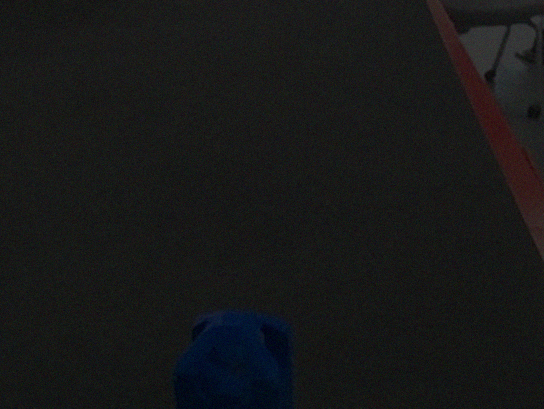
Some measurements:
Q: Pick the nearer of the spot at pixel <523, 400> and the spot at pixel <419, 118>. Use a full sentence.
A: Weighing the spot at pixel <523, 400> against the spot at pixel <419, 118> for camera distance, the nearer is the spot at pixel <523, 400>.
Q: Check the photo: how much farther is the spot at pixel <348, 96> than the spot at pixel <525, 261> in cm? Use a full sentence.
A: From the viewpoint, the spot at pixel <348, 96> is farther than the spot at pixel <525, 261> by approximately 36.4cm.
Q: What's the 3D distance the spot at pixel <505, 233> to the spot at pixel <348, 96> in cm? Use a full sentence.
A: The straight-line distance between the spot at pixel <505, 233> and the spot at pixel <348, 96> is 36.8cm.
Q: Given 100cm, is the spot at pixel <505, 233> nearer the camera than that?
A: Yes
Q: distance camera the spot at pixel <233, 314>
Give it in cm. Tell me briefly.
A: The camera depth at the spot at pixel <233, 314> is 33.9cm.
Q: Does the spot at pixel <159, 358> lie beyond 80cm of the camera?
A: No
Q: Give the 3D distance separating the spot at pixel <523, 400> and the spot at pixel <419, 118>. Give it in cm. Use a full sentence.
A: The vector from the spot at pixel <523, 400> to the spot at pixel <419, 118> has a length of 49.5cm.
